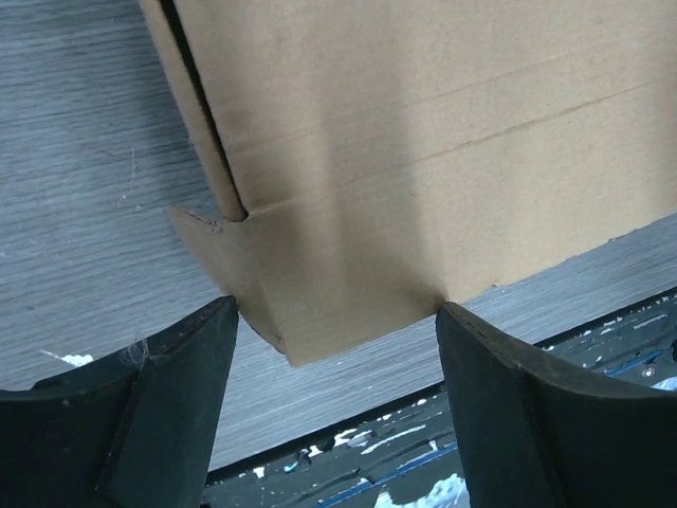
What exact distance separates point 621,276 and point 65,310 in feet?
1.158

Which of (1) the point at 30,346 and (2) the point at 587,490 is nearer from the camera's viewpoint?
(2) the point at 587,490

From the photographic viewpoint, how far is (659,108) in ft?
0.467

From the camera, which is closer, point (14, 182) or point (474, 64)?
point (474, 64)

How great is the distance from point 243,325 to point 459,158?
0.134 meters

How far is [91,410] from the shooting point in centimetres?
6.5

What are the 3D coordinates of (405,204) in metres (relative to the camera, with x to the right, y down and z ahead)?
(0.019, -0.015, 0.120)

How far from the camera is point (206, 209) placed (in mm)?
174

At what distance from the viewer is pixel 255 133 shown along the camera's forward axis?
10.0 centimetres

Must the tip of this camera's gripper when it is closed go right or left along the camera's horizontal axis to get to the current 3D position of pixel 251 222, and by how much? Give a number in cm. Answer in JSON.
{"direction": "left", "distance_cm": 2.1}

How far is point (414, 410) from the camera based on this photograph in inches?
11.11

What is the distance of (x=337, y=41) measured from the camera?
0.099 metres

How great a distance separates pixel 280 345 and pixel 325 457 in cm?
17.5

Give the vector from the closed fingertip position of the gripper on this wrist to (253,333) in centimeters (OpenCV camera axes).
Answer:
(-4.1, 2.2, 6.0)

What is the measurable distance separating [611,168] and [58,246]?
8.15 inches

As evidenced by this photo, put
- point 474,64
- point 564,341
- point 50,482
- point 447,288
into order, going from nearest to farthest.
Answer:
point 50,482 → point 474,64 → point 447,288 → point 564,341

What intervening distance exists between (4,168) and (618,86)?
20.9 cm

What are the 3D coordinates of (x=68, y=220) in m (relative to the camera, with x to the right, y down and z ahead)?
(-0.104, -0.014, 0.157)

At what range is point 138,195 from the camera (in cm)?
16.2

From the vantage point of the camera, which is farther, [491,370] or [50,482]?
[491,370]

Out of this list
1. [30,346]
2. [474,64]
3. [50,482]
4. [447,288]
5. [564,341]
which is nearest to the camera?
[50,482]

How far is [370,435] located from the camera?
27.6cm

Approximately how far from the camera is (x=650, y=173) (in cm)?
15.2

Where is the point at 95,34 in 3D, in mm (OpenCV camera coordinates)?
(-81, -74, 137)

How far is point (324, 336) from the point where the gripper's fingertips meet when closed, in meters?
0.021

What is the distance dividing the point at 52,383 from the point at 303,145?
7.3cm

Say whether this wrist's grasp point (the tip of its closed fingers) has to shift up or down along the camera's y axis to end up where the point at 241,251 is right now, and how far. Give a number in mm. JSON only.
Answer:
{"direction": "up", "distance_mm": 18}
